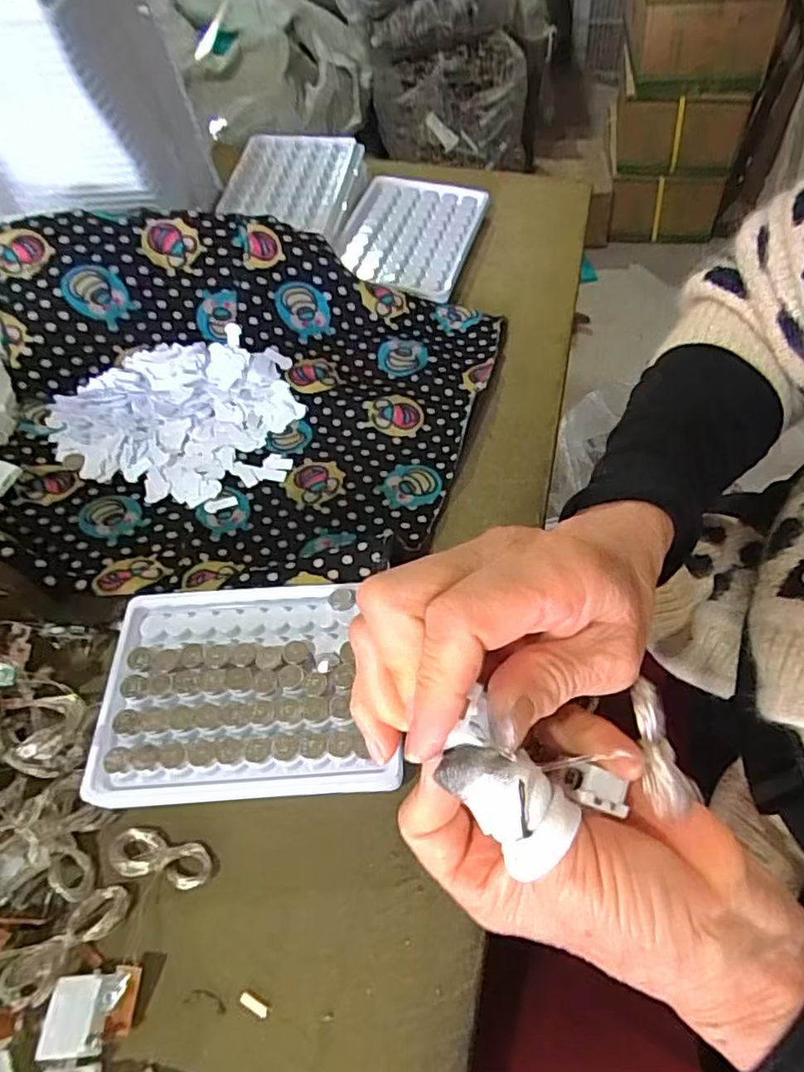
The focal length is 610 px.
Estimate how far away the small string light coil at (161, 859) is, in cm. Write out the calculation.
Edges: (106, 849), (216, 868)
True span ≈ 4.7 cm
Span in the image = √((216 − 106)² + (868 − 849)²) = 112 px
Depth = focal length × true span / span in the image = 610 × 4.7 / 112 = 25.6 cm
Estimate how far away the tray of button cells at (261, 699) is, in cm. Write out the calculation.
Edges: (80, 786), (403, 763)
True span ≈ 14.9 cm
Span in the image = √((403 − 80)² + (786 − 763)²) = 324 px
Depth = focal length × true span / span in the image = 610 × 14.9 / 324 = 28.1 cm
